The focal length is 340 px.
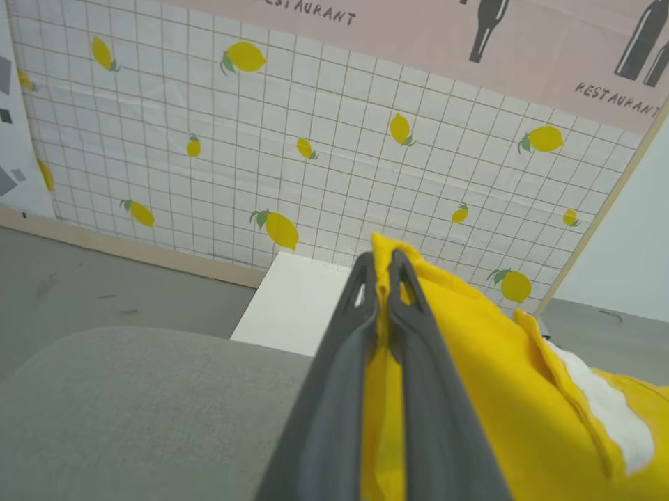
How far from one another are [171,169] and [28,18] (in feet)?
1.154

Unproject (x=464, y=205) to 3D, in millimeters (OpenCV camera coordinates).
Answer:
(279, -98, 699)

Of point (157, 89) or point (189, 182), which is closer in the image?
point (157, 89)

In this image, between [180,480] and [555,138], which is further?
[555,138]

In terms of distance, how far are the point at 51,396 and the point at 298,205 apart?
21.28 inches

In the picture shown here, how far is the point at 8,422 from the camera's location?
262 mm

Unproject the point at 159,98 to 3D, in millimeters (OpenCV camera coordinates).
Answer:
(-336, -295, 669)

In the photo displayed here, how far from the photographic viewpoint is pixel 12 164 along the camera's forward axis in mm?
793

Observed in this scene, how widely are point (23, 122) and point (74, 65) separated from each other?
19.5 cm

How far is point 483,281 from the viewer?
0.796m

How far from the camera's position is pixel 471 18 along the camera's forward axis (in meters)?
0.520

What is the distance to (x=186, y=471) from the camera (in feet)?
0.804

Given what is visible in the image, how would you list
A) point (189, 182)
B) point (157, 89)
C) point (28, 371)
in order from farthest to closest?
point (189, 182), point (157, 89), point (28, 371)

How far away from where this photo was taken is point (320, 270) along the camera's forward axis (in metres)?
0.811

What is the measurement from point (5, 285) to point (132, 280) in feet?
0.815

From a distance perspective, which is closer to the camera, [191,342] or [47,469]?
[47,469]

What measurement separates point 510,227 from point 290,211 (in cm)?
49.0

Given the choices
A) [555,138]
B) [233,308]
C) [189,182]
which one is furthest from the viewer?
[233,308]

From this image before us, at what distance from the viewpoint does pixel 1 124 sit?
0.740m

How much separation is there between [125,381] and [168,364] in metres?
0.034

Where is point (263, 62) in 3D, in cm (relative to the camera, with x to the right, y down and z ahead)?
(-12.7, -33.8, 60.7)

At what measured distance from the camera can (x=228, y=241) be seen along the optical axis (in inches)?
32.97

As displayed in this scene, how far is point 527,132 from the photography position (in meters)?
0.601
